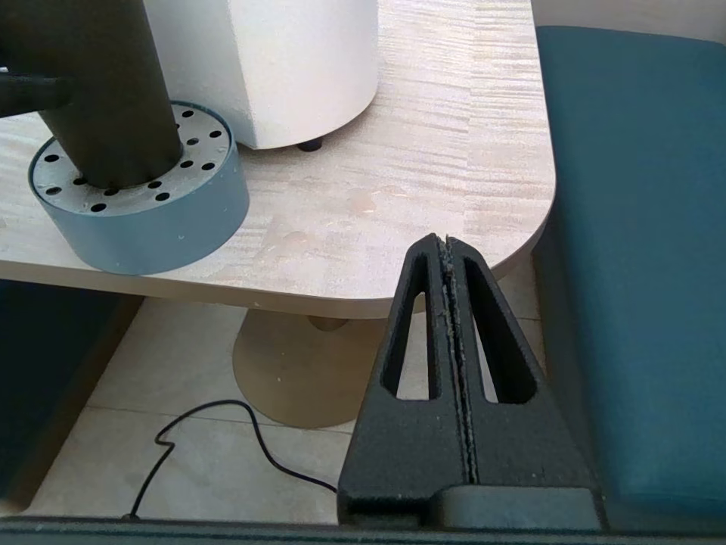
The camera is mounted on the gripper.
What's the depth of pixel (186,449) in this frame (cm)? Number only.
90.8

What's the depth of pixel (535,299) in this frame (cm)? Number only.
101.4

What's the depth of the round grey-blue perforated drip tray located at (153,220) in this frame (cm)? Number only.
28.2

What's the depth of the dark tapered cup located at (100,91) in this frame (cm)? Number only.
25.2

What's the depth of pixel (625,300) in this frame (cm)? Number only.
61.0

